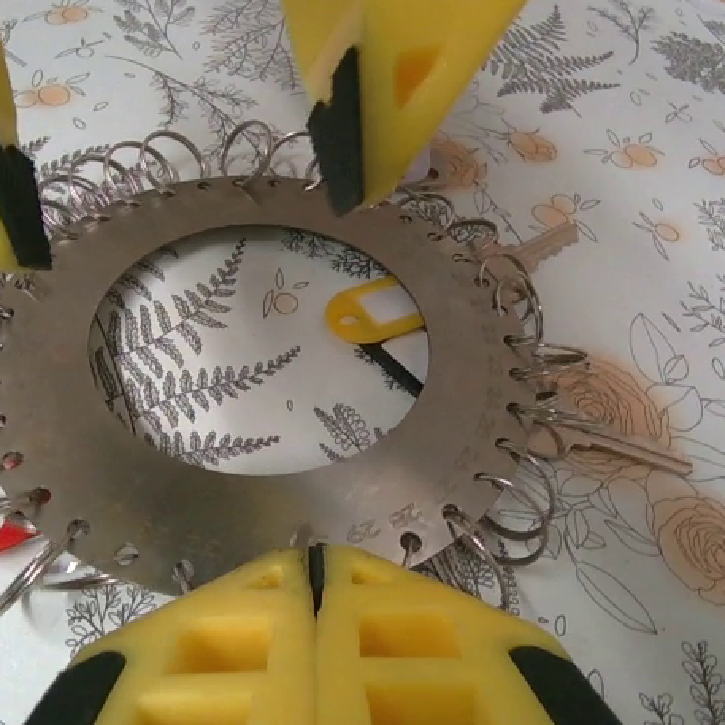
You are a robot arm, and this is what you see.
Does the bare silver key at pixel column 551, row 440 come after or before the image centre in a left-to-right scan? Return JSON.
Answer: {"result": "after"}
If this photo were mirrored horizontally, would the bare silver key at pixel column 551, row 440 appear to the right or left of the yellow tag at pixel column 368, row 313? Return JSON.
Answer: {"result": "left"}
